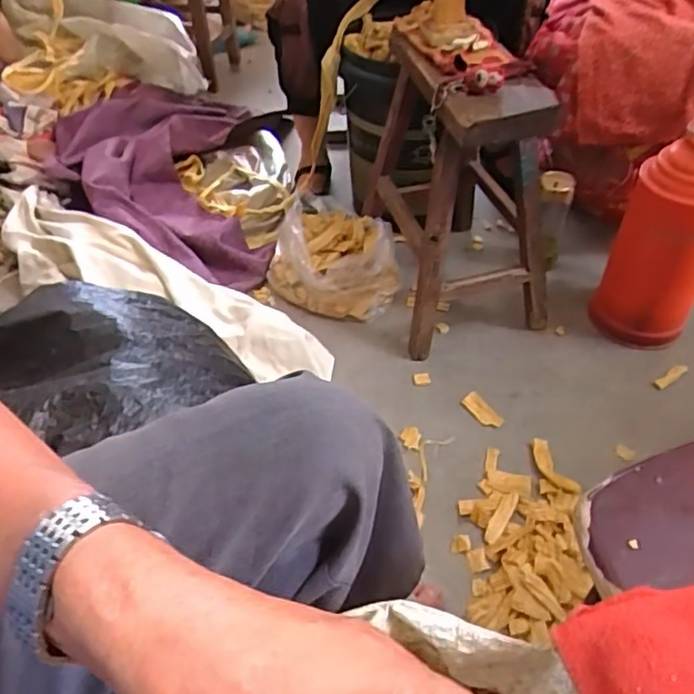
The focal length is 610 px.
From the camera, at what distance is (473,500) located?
871 mm

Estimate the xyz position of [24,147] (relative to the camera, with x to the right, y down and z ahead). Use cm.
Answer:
(-80.4, -49.6, 150.8)

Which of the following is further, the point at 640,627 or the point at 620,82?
the point at 620,82

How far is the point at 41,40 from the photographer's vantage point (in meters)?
1.829

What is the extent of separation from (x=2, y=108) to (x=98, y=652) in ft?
5.823

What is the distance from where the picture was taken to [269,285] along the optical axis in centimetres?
122.9

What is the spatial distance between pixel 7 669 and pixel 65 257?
0.967 metres

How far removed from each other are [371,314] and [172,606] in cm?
99.8

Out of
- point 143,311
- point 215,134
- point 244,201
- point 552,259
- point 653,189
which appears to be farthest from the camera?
point 215,134

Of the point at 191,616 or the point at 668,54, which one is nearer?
the point at 191,616

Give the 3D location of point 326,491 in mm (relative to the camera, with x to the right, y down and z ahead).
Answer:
(-13, 88, 368)

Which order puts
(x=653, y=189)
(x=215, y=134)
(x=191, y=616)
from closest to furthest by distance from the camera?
1. (x=191, y=616)
2. (x=653, y=189)
3. (x=215, y=134)

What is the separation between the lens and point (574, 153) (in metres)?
1.220

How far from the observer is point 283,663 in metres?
0.180

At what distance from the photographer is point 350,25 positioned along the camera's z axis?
119.9 centimetres

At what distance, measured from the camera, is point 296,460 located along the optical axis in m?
0.360

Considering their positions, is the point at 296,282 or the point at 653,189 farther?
the point at 296,282

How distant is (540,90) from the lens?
2.703 ft

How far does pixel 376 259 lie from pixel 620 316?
0.452 metres

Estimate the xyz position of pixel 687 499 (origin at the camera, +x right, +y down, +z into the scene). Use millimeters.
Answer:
(215, 96, 382)

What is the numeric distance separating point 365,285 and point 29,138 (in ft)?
3.286

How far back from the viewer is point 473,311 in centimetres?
117.3

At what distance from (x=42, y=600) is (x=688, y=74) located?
1222 millimetres
